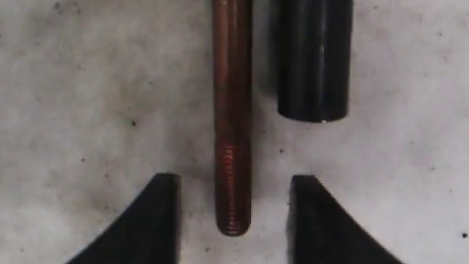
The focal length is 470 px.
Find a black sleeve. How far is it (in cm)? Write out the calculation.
Position in the image: (316, 51)
Opposite edges: (277, 48), (350, 52)
Size in pixels = √((350 - 277)² + (52 - 48)²) = 73 px
Real size ≈ 1.7 cm
Depth = focal length · real size / size in pixels = 470 · 1.7 / 73 = 10.9 cm
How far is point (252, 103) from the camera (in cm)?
12.7
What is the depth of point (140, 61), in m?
0.12
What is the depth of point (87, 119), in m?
0.12
